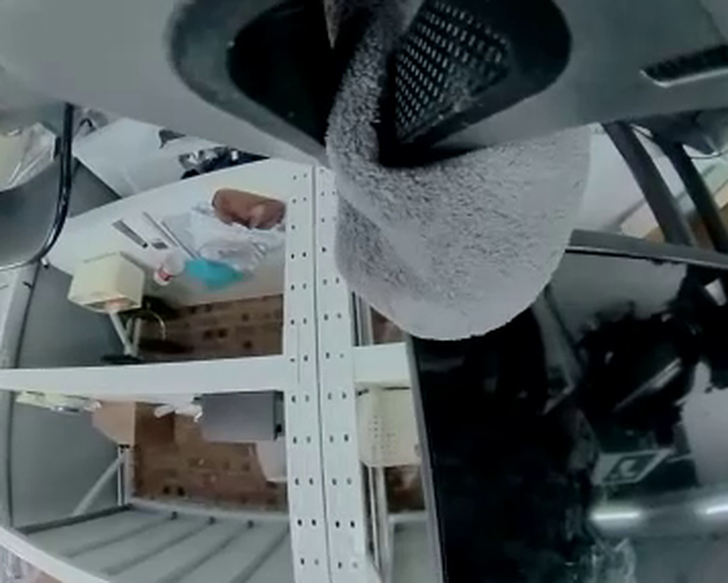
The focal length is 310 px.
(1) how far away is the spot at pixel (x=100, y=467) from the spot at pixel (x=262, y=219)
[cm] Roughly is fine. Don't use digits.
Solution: one hundred twenty-two centimetres
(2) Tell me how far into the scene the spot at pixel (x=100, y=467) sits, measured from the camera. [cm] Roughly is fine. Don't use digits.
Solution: ninety centimetres
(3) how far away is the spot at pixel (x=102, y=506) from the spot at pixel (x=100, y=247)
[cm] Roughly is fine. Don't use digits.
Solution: one hundred two centimetres
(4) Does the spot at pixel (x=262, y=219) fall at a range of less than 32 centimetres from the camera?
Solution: no
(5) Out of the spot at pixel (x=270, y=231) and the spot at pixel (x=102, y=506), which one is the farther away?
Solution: the spot at pixel (x=102, y=506)
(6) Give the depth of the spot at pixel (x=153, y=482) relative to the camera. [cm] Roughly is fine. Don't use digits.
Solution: one hundred two centimetres
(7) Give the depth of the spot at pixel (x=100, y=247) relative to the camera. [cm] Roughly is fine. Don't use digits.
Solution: seventy-seven centimetres
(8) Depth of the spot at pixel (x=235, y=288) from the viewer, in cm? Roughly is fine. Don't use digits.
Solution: one hundred thirteen centimetres
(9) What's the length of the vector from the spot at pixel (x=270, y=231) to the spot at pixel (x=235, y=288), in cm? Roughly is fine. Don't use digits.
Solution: fifty-one centimetres
